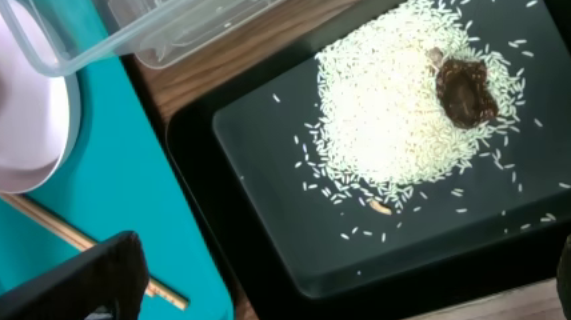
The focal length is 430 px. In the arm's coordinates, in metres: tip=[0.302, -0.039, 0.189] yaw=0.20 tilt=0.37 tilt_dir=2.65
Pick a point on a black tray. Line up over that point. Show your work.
Black tray: pixel (331, 286)
Spot straight below the gripper: (436, 99)
Error right in the image: about -0.074 m
Error up in the image: about -0.152 m
Image right, in the arm's axes = (cos(yaw), sin(yaw)) = (cos(0.20), sin(0.20)) = (0.980, 0.199)
Image up, in the arm's axes = (-sin(yaw), cos(yaw)) = (-0.199, 0.980)
Move = error right * image right + error up * image up = -0.074 * (0.980, 0.199) + (-0.152) * (-0.199, 0.980) = (-0.042, -0.164) m
Target = tip + move = (0.302, -0.039) + (-0.042, -0.164) = (0.260, -0.203) m
Length of the move = sqrt((-0.042)^2 + (-0.164)^2) = 0.169 m
Lined up before the move (within 0.02 m)? 0.169 >= 0.02, so no
